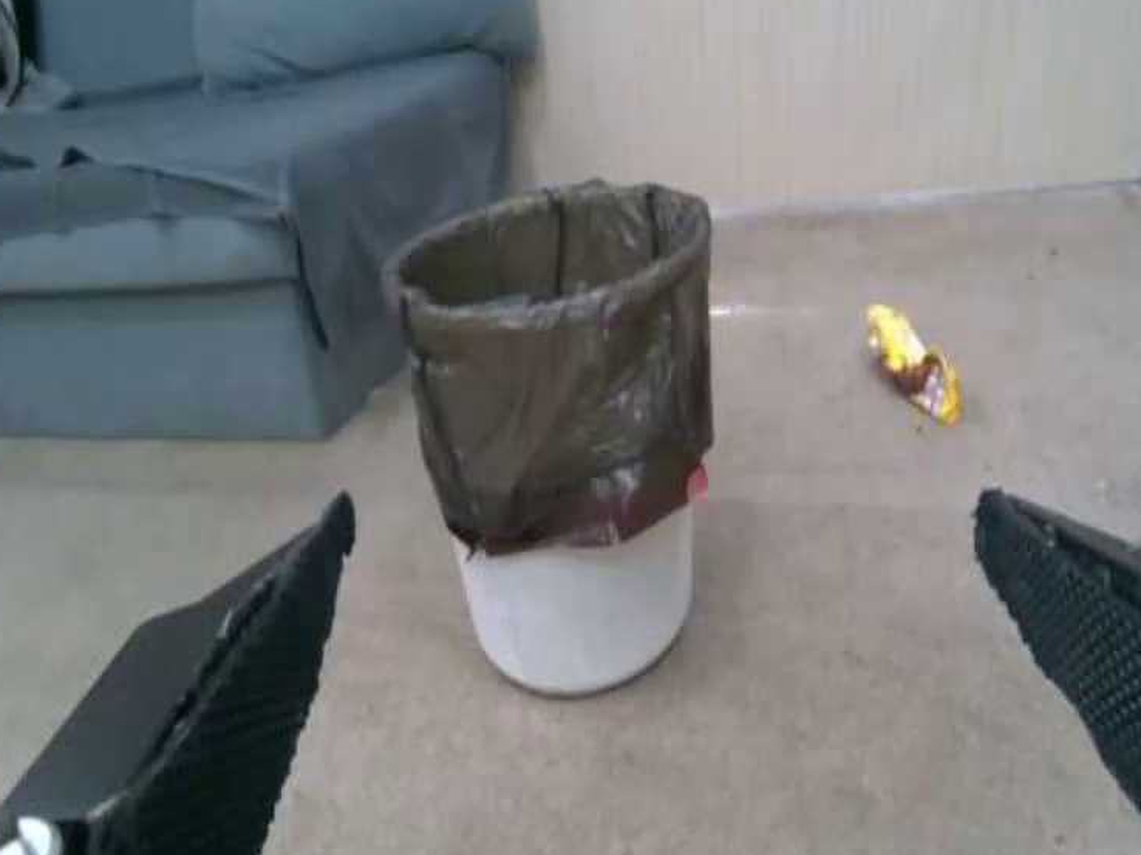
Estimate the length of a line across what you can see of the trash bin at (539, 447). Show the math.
Actual span ~ 20.6 cm
Edges: (429, 473), (710, 408)
Span in pixels = sqrt((710 - 429)**2 + (473 - 408)**2) = 288 px
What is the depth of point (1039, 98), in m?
1.41
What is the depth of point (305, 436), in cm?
104.4
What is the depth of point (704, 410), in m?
0.56
